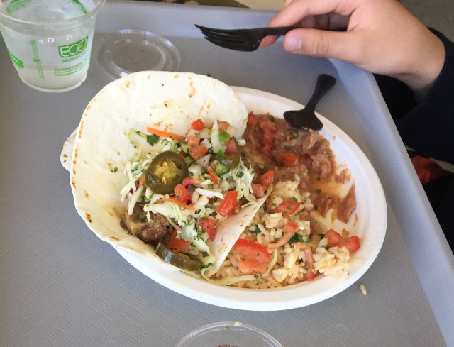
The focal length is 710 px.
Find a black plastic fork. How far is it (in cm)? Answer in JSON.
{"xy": [245, 37], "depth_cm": 67.4}
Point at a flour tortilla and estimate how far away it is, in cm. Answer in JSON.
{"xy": [117, 150], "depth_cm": 61.0}
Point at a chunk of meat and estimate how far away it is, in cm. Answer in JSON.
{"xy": [146, 226], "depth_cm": 57.3}
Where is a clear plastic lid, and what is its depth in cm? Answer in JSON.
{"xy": [137, 53], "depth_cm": 73.5}
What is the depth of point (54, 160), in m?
0.633
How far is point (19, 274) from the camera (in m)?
0.561
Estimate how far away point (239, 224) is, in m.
0.593
